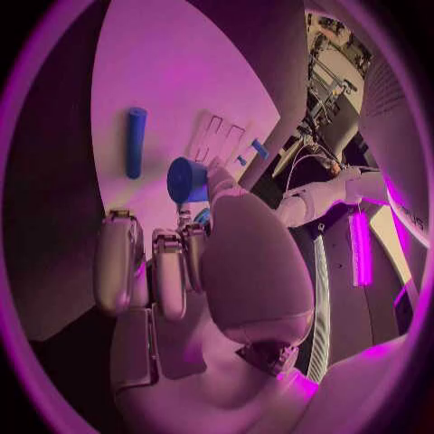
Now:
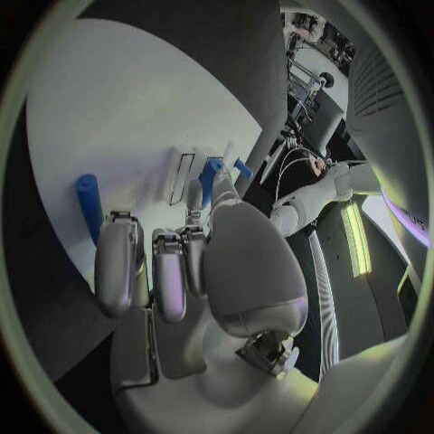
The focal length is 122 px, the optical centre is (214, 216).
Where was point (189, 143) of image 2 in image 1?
[218, 108]
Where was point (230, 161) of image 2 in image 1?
[249, 138]
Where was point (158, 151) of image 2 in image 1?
[195, 107]
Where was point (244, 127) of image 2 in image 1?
[264, 109]
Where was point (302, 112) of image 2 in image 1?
[321, 113]
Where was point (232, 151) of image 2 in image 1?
[253, 129]
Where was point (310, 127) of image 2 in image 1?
[328, 129]
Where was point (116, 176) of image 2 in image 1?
[159, 117]
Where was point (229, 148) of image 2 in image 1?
[250, 125]
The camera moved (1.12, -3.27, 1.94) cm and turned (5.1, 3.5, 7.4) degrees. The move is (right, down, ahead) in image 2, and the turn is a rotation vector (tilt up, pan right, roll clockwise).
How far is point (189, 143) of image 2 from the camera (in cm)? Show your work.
Same point in image 1: (218, 108)
Lens distortion: too large to triangulate
Depth ≈ 12.2 cm
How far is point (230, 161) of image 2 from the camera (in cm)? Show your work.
Same point in image 1: (249, 138)
Lens distortion: too large to triangulate
Depth ≈ 23.1 cm
